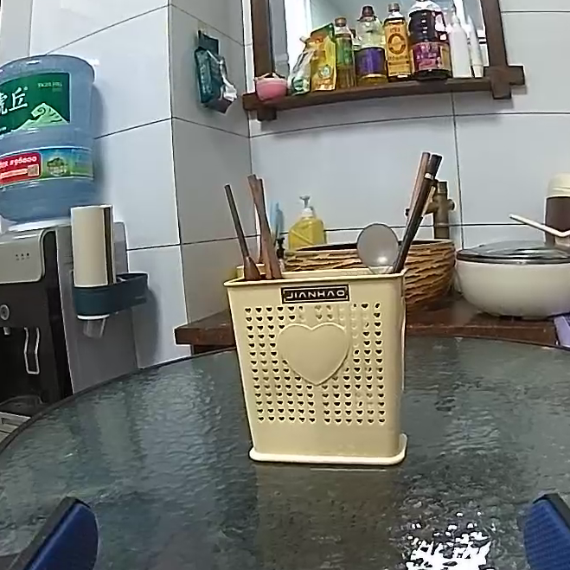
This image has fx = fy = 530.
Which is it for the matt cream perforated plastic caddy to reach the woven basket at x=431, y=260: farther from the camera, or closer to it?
farther
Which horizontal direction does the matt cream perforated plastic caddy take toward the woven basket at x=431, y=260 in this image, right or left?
right
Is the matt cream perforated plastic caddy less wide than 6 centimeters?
no
